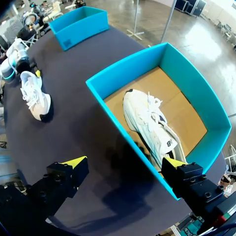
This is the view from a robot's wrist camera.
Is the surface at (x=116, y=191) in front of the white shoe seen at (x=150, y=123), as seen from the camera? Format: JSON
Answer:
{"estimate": false}
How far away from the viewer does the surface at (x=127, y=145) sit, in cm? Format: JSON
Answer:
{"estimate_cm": 33.1}
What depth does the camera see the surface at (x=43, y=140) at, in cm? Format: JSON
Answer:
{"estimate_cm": 34.8}
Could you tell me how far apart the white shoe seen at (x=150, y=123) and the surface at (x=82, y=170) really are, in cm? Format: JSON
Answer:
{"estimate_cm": 19.1}
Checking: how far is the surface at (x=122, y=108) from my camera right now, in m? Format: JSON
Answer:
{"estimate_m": 0.354}
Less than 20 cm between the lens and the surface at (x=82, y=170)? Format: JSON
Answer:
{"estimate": true}
